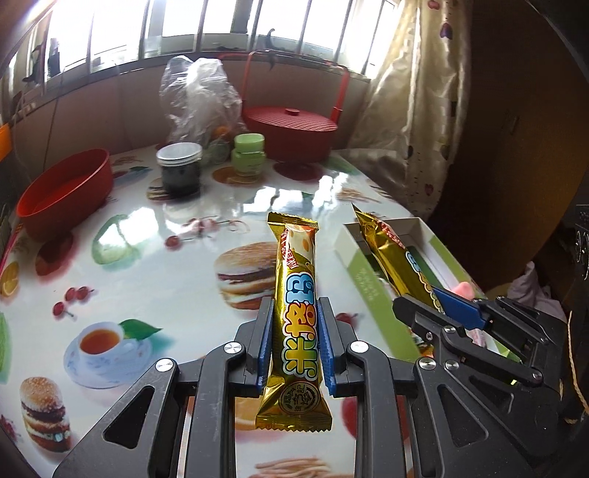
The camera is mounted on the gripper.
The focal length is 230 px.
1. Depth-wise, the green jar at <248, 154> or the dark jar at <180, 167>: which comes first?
The nearer one is the dark jar.
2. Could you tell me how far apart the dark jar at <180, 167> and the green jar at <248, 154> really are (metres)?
Around 0.113 m, point to point.
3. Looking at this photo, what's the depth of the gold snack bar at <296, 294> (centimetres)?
Approximately 11.2 cm.
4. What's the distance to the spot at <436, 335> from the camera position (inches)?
3.9 in or so.
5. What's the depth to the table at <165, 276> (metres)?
Roughly 0.209 m.
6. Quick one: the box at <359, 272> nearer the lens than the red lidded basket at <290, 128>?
yes
